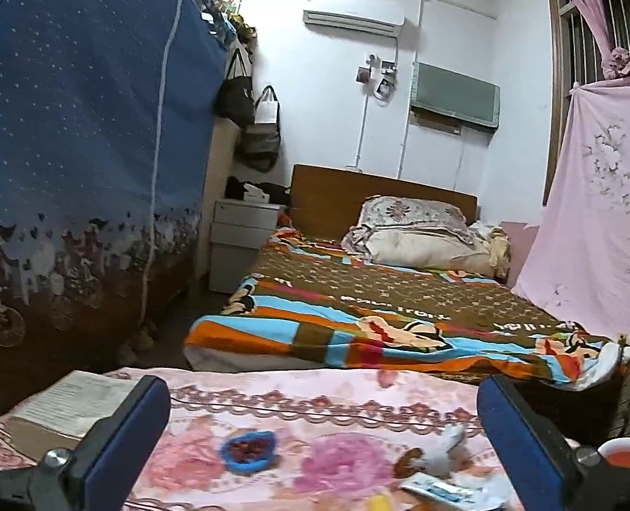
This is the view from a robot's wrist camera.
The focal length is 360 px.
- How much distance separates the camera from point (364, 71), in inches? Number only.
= 99.0
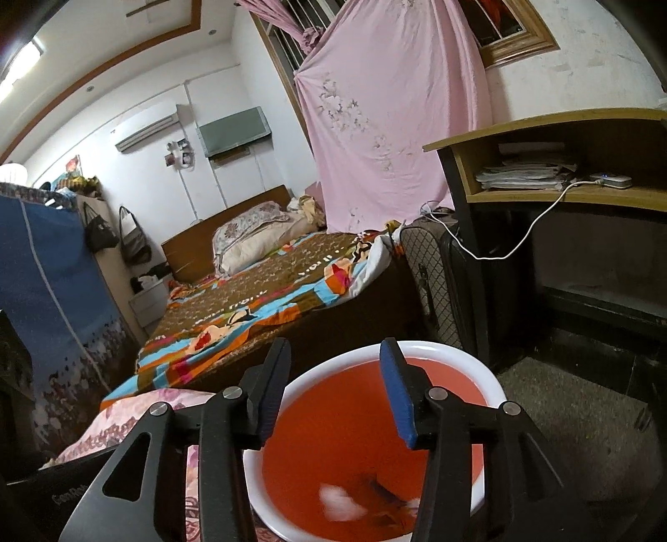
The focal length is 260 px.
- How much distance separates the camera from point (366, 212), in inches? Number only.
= 57.7
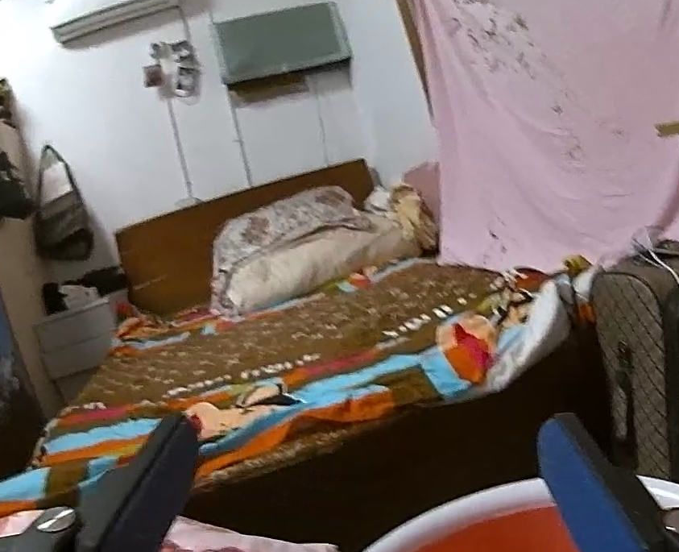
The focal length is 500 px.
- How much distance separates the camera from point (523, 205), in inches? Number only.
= 56.5
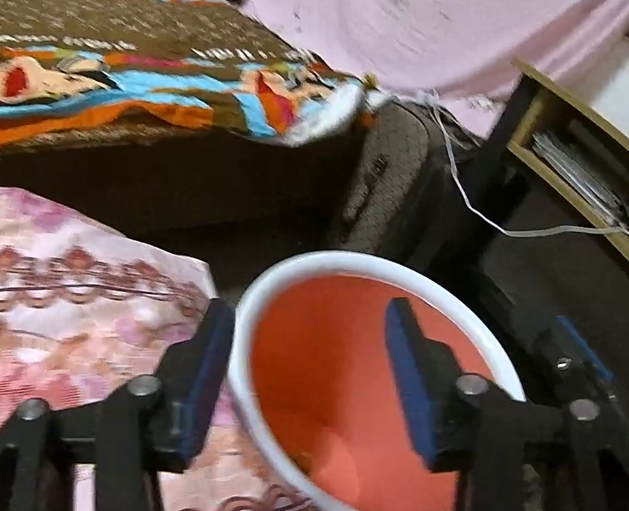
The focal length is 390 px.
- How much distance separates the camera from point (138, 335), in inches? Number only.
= 7.7
